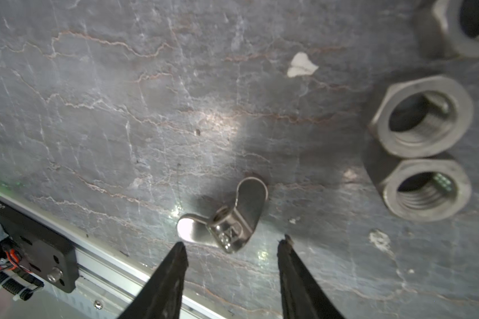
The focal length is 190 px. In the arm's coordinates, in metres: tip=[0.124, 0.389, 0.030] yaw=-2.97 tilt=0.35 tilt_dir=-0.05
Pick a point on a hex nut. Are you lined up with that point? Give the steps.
Hex nut: at (443, 125)
Where the gripper would land: (230, 248)
Offset right in the image ≈ 0.066 m
Offset up in the image ≈ 0.065 m
Image right, in the arm's axes = (cos(yaw), sin(yaw)) = (cos(-2.97), sin(-2.97)) = (-0.985, -0.171)
Image up, in the arm's axes = (-sin(yaw), cos(yaw)) = (0.171, -0.985)
Move = offset right × image right + offset up × image up = 0.066 × (-0.985, -0.171) + 0.065 × (0.171, -0.985) = (-0.054, -0.075) m
Target = tip + move = (0.124, 0.389) + (-0.054, -0.075) = (0.070, 0.314) m
Length of the move = √((-0.054)² + (-0.075)²) = 0.092 m
Lined up (within 0.02 m)? 0.092 ≥ 0.02, so no
